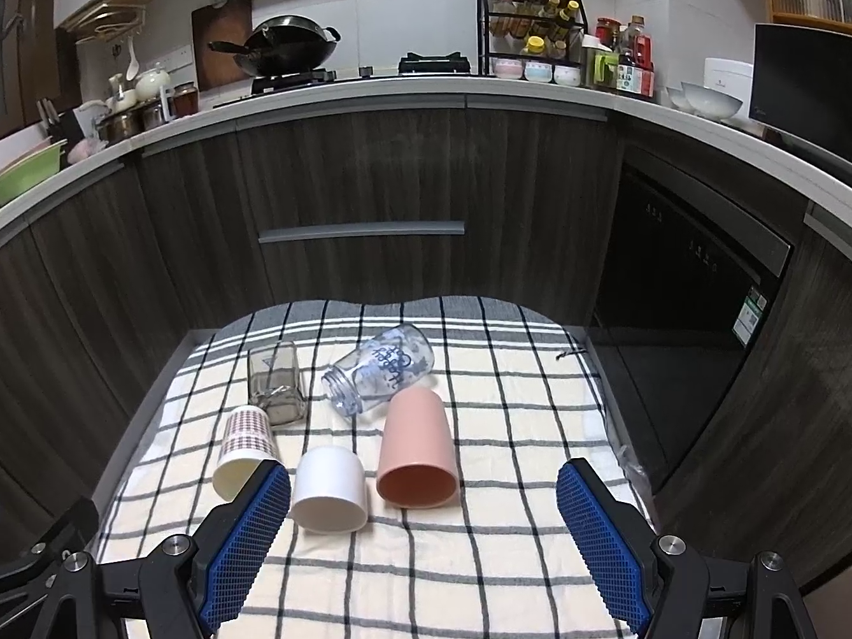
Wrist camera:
If I nudge the wok closer to the pink cup near (418,450), which way does it travel in the photo, left or right?
A: left
B: right
B: right

If I tell you to grab whichever is farther left in the image, which do you take, the wok or the pink cup near (418,450)?
A: the pink cup
B: the wok
B: the wok

